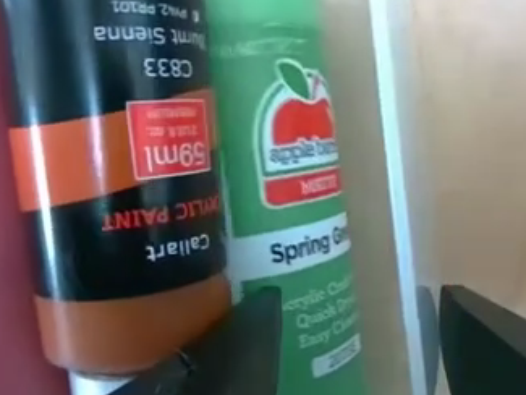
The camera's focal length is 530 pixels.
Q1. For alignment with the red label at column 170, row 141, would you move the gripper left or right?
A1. For the red label at column 170, row 141, it's left.

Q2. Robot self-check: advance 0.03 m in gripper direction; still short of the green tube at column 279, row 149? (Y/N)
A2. N.

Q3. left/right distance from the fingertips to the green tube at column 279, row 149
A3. Should be 0.017 m left.

